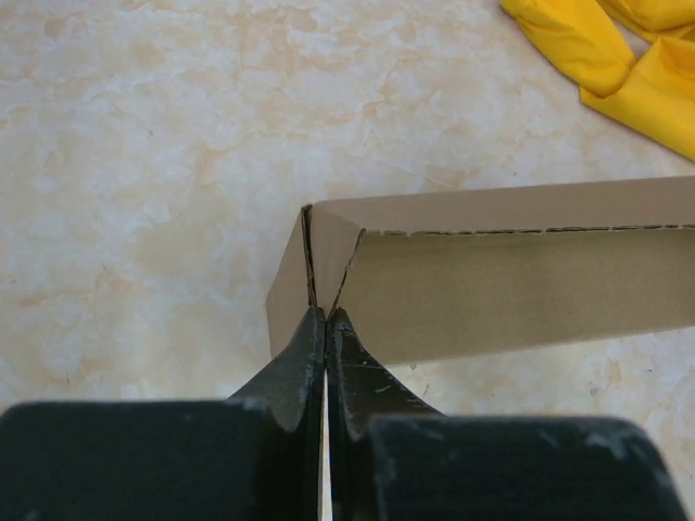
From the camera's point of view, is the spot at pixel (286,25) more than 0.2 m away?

yes

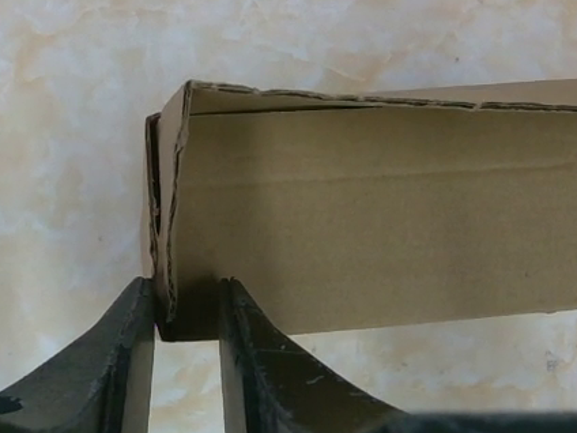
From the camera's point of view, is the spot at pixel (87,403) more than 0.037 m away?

yes

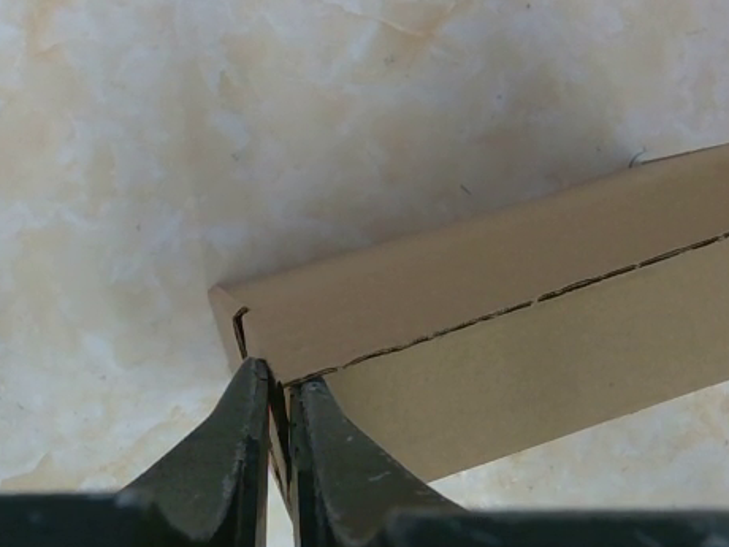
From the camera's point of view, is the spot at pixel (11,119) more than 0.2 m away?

yes

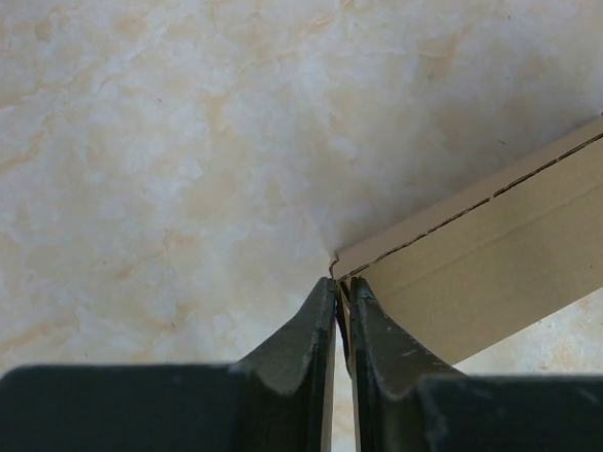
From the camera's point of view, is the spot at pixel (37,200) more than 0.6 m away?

no

